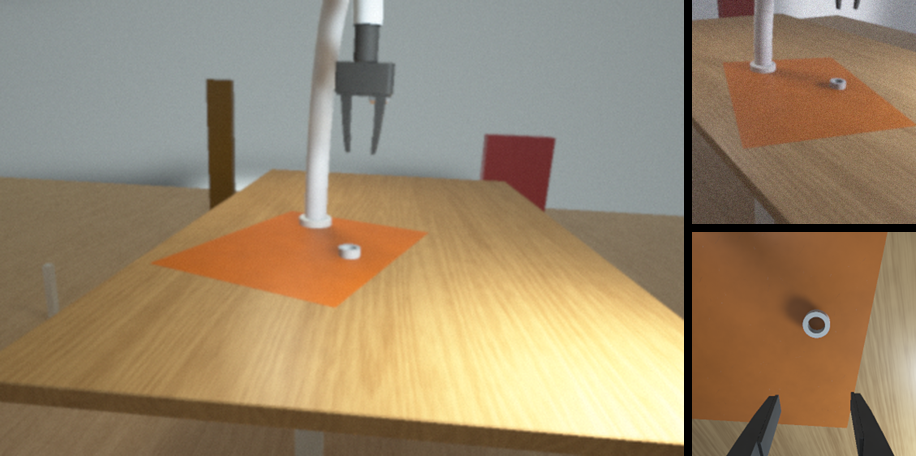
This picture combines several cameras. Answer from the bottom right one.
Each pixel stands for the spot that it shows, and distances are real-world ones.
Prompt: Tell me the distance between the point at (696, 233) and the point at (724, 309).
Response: 12.1 centimetres

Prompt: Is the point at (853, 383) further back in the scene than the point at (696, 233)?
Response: yes

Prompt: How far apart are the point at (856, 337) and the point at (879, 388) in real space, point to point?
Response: 13.8 centimetres

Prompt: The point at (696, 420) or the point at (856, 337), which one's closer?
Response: the point at (856, 337)

